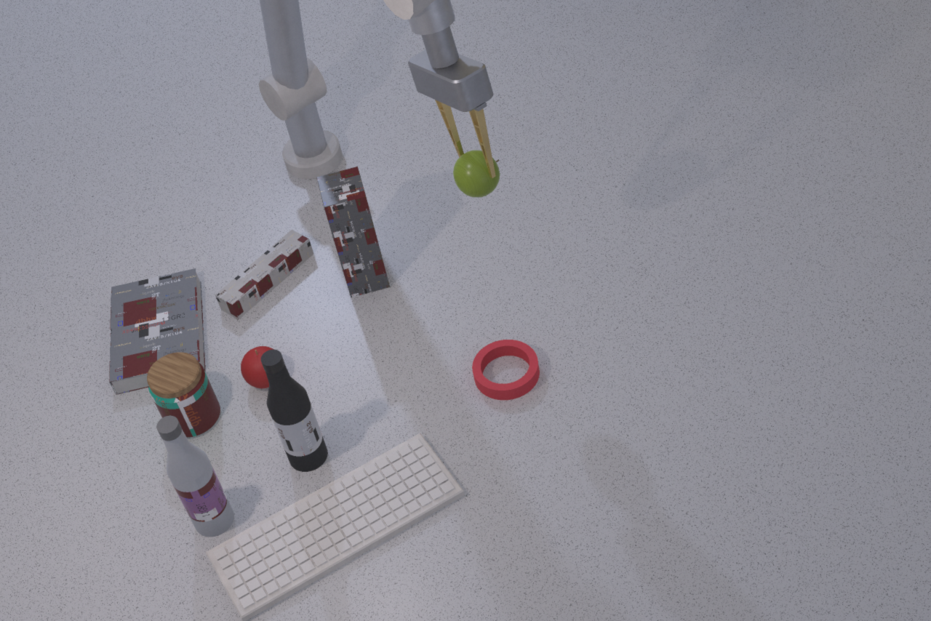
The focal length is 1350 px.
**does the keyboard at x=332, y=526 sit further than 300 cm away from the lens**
No

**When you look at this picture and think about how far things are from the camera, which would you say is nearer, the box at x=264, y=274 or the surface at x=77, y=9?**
The box at x=264, y=274

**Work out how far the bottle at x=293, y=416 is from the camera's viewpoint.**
193 cm

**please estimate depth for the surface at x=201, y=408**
207 cm

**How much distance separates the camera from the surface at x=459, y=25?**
273 cm

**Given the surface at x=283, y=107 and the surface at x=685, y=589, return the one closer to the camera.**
The surface at x=685, y=589

